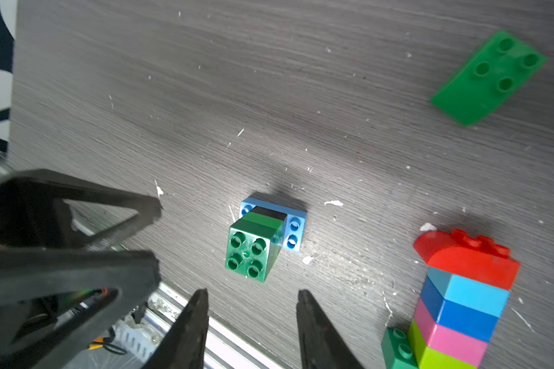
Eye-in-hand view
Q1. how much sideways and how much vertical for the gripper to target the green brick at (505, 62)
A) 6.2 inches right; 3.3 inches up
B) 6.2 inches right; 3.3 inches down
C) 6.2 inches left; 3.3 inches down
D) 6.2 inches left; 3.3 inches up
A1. A

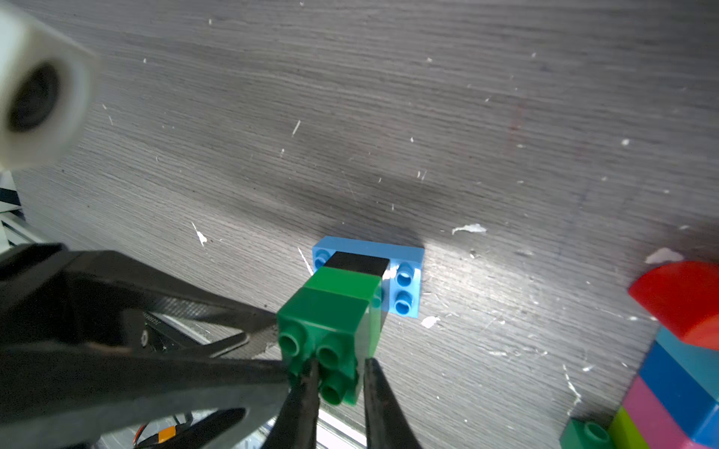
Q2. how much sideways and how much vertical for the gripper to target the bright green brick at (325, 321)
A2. 0.3 inches left; 0.7 inches up.

